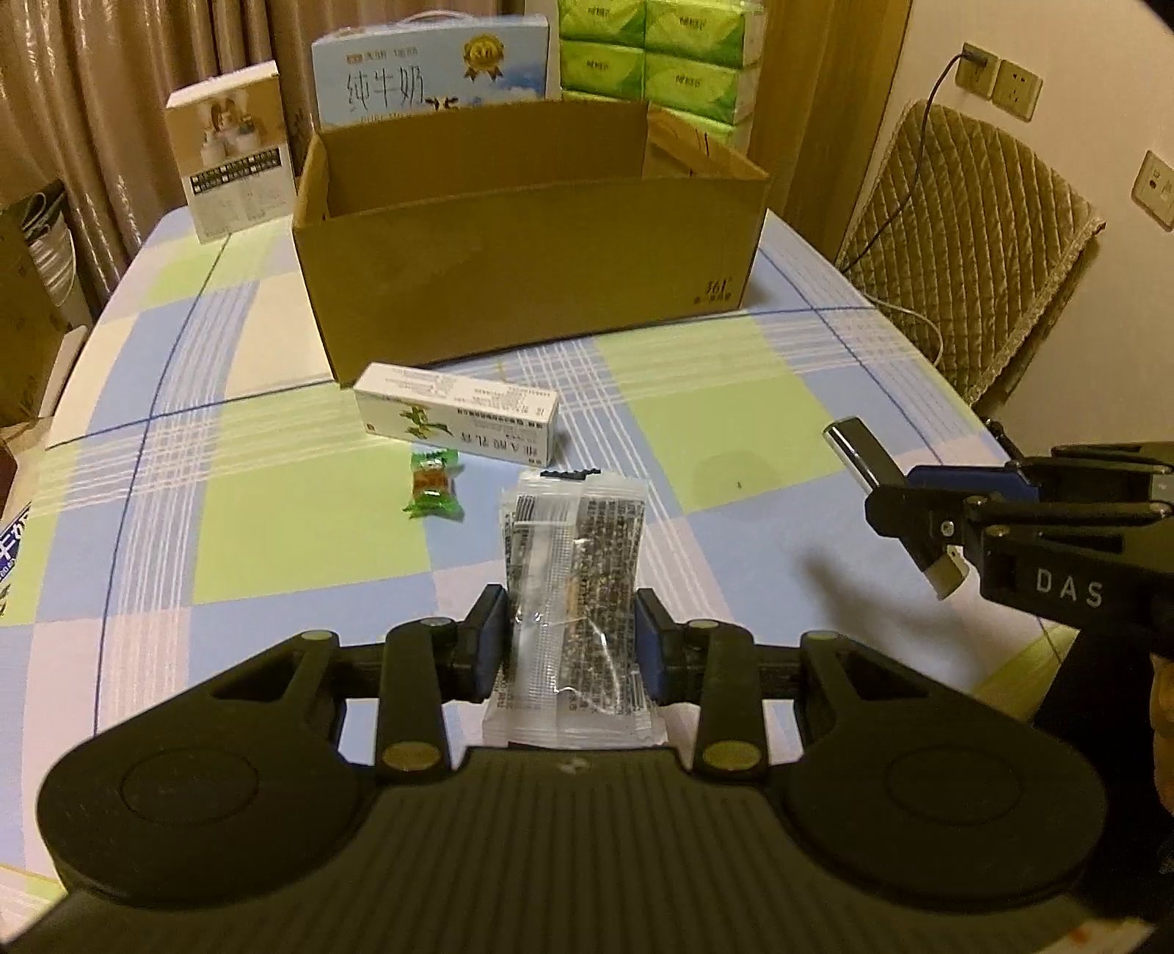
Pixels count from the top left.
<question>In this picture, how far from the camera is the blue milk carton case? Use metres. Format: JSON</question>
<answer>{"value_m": 0.473}</answer>
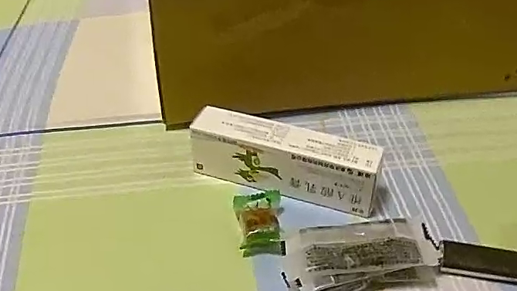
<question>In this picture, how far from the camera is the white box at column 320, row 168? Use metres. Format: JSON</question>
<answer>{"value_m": 0.358}</answer>
